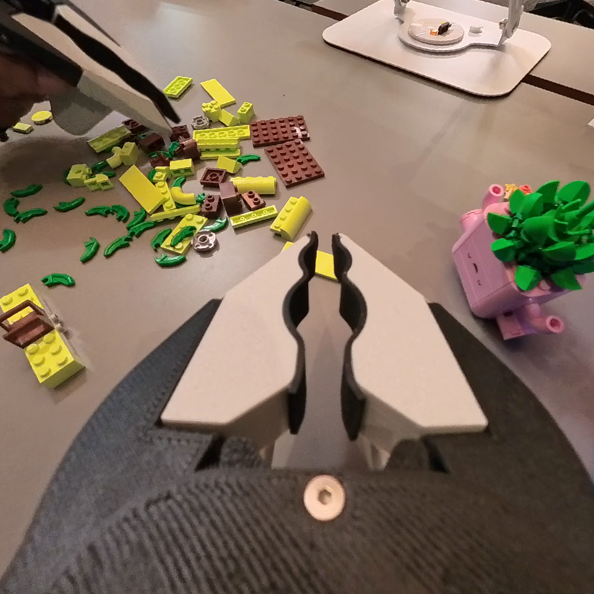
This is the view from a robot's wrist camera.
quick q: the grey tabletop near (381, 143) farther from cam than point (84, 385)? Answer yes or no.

Yes.

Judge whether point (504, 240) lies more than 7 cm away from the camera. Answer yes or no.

Yes.

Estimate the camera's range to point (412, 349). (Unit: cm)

About 7.9 cm.

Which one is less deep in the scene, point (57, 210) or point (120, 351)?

Point (120, 351).

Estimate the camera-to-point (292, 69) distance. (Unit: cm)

About 33.3 cm.

